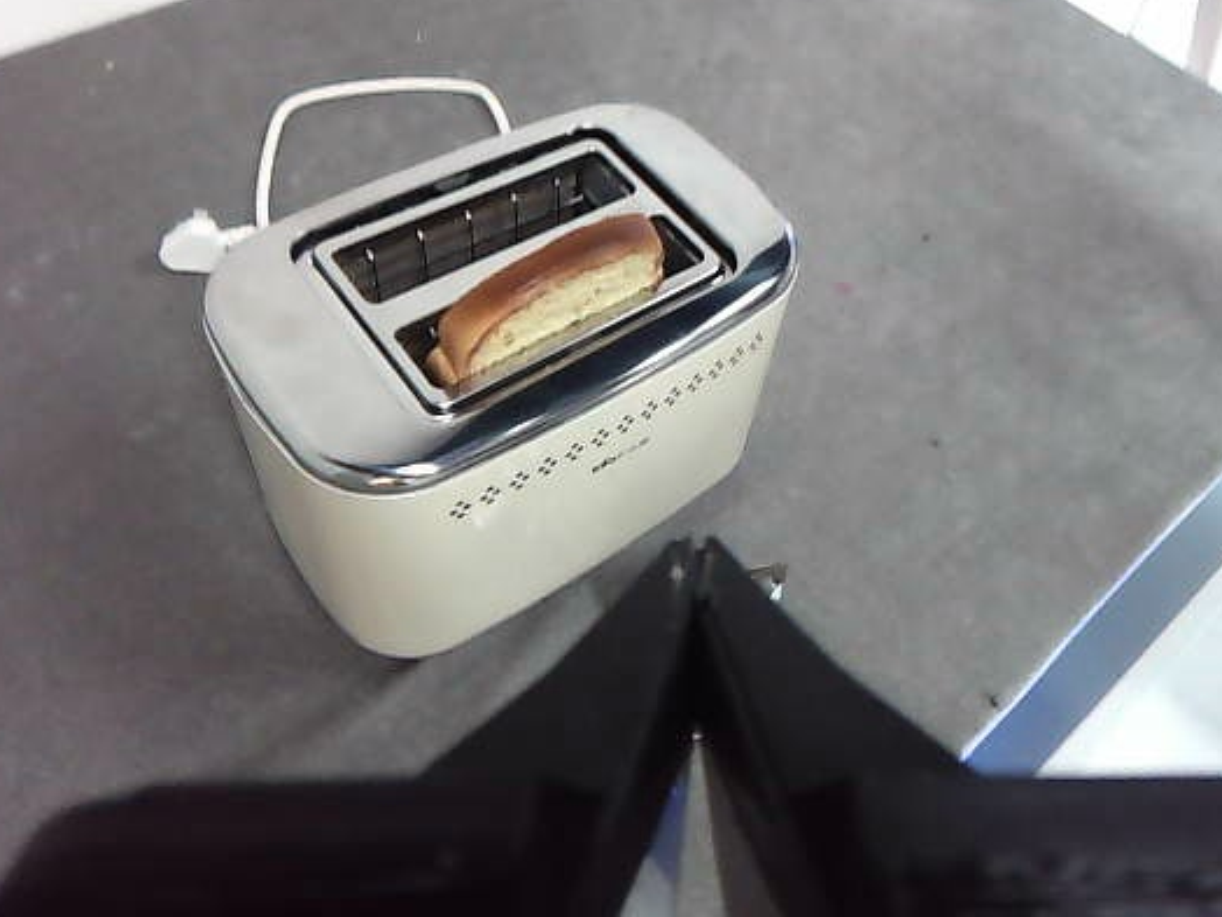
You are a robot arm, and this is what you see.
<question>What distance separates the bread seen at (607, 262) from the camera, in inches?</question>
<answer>16.4in</answer>
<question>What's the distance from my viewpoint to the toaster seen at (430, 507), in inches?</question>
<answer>15.9in</answer>
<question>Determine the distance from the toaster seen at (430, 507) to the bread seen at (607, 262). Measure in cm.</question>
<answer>11.6cm</answer>
